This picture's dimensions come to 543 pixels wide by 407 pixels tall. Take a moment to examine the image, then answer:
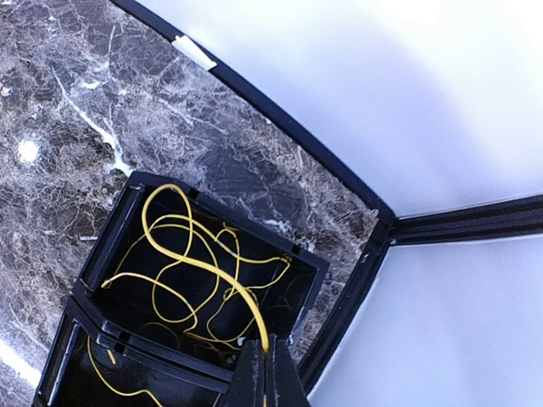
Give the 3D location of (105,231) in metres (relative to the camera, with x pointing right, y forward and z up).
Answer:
(-0.130, 0.215, -0.023)

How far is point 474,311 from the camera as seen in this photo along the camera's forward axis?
0.758 ft

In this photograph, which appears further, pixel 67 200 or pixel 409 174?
pixel 409 174

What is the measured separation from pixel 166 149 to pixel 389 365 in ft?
1.118

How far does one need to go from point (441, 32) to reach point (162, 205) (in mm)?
274

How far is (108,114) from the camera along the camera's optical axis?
0.258 metres

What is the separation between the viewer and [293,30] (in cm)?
24.3

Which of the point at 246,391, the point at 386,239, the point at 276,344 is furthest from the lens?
the point at 386,239

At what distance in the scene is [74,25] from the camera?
0.826 ft

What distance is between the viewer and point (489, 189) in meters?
0.251

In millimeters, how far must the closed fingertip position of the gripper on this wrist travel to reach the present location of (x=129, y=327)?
131

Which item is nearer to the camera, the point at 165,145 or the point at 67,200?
the point at 67,200

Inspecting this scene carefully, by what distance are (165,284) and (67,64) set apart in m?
0.263

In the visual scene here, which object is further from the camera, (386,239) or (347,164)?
(386,239)

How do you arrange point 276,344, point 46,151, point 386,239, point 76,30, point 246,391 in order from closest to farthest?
point 246,391 → point 276,344 → point 46,151 → point 76,30 → point 386,239

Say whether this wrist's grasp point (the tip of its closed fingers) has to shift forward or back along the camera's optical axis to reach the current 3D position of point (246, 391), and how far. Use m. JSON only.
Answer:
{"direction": "back", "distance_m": 0.030}

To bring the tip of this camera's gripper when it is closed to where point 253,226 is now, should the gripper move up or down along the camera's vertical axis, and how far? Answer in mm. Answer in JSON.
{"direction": "up", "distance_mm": 35}

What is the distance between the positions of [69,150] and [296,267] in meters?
0.247

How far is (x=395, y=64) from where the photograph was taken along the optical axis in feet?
0.702

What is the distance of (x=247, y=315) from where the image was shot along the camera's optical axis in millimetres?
277

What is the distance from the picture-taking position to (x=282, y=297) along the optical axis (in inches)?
9.96

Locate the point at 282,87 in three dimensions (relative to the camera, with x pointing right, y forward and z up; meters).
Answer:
(0.023, 0.323, 0.137)

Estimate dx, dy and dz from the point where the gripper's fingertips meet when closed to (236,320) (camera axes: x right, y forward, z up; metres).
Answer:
(-0.027, 0.178, -0.064)

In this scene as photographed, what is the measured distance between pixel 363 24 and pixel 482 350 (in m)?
0.312

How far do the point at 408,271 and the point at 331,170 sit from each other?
6.92 inches

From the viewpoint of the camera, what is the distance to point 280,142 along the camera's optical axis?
0.323 m

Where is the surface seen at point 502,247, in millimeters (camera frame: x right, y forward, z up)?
(264, 244, -48)
